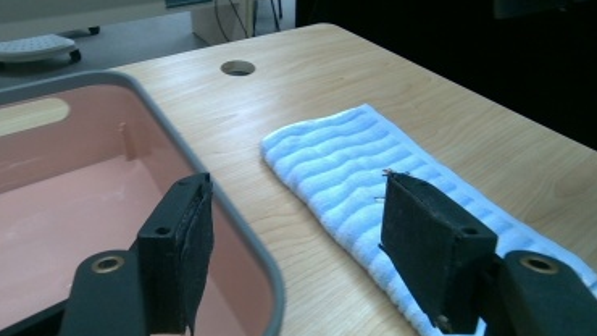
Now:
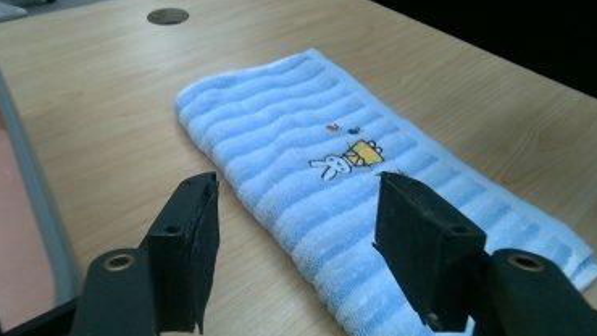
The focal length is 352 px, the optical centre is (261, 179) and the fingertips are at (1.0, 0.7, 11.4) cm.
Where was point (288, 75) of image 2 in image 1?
[347, 125]
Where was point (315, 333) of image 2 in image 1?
[388, 326]
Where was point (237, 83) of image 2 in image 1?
[310, 131]
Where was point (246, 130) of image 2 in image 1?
[322, 170]
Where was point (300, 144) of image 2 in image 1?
[366, 184]
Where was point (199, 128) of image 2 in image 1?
[284, 167]
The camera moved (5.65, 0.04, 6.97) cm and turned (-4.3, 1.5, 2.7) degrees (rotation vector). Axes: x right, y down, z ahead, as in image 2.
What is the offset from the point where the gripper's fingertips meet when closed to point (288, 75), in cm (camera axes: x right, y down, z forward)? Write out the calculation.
Match in image 1: (347, 125)
Lens distortion: small
With the camera's turn undone = (347, 125) rotated by (4.3, -1.5, -2.7) degrees = (335, 94)
Disparity in x = 335 - 288 = 47 px
Pixels from centre = 335 - 261 = 74 px
Depth = (focal length · move right - pixels from centre · move ahead) / disparity = (352 · 5.65 - 74 · 6.97) / 47 = (1988.8 - 515.78) / 47 = 1473.02 / 47 = 31.3 cm
Right of the camera = (x - centre x) · depth / focal length = (288 - 261) · 31.3 / 352 = 2.4 cm
Down from the camera = (y - centre y) · depth / focal length = (75 - 179) · 31.3 / 352 = -9.2 cm
From the fingertips = (right, down, depth) - fingertips = (2.4, -9.2, 31.3) - (1.0, 0.7, 11.4) = (1.4, -9.9, 19.9) cm
Between the fingers? no
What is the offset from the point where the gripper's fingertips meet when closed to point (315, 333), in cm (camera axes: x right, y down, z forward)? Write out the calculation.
Match in image 1: (388, 326)
Lens distortion: small
With the camera's turn undone = (388, 326) rotated by (4.3, -1.5, -2.7) degrees = (380, 289)
Disparity in x = 380 - 315 = 65 px
Pixels from centre = 380 - 261 = 119 px
Depth = (focal length · move right - pixels from centre · move ahead) / disparity = (352 · 5.65 - 119 · 6.97) / 65 = (1988.8 - 829.43) / 65 = 1159.37 / 65 = 17.8 cm
Right of the camera = (x - centre x) · depth / focal length = (315 - 261) · 17.8 / 352 = 2.7 cm
Down from the camera = (y - centre y) · depth / focal length = (333 - 179) · 17.8 / 352 = 7.8 cm
From the fingertips = (right, down, depth) - fingertips = (2.7, 7.8, 17.8) - (1.0, 0.7, 11.4) = (1.7, 7.1, 6.4) cm
Between the fingers? no
